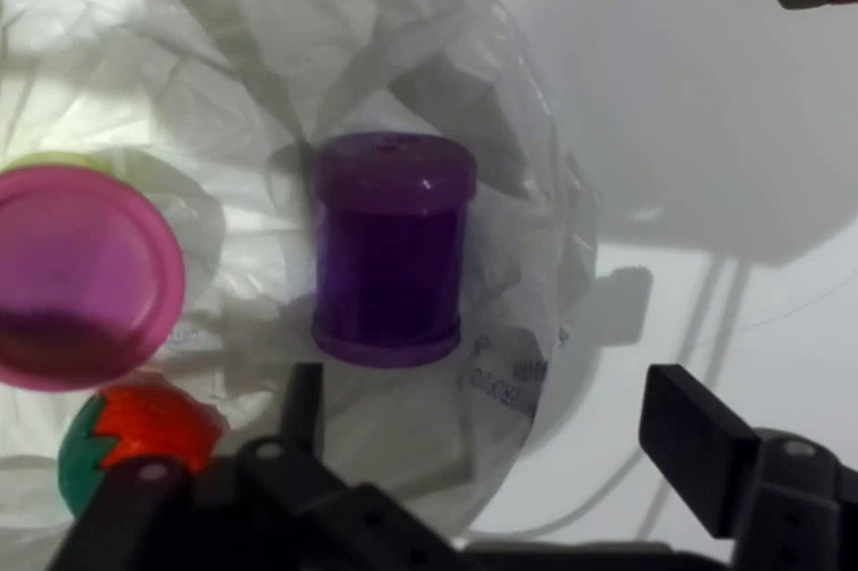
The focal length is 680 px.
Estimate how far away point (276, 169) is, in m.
0.20
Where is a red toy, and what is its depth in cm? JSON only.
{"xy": [158, 415], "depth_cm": 20.1}
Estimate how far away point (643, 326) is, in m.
0.28
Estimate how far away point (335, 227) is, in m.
0.19
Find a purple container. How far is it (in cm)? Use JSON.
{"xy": [390, 258], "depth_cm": 18.5}
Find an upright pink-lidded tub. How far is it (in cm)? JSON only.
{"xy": [57, 278], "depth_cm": 14.7}
